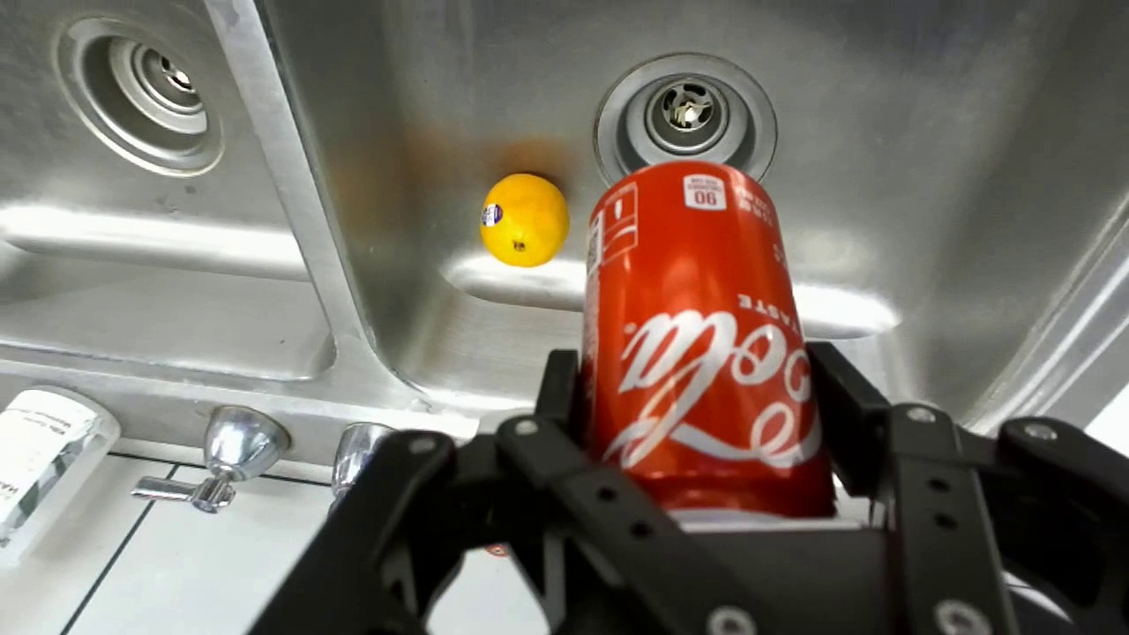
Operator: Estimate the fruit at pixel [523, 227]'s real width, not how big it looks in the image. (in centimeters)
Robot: 6 cm.
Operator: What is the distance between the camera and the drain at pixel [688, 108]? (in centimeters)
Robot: 42 cm.
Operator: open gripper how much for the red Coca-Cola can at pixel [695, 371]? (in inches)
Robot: 2 in.
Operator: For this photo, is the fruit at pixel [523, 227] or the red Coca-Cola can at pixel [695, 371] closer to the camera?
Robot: The red Coca-Cola can.
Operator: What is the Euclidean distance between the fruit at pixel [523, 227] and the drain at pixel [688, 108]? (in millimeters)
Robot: 136 mm.
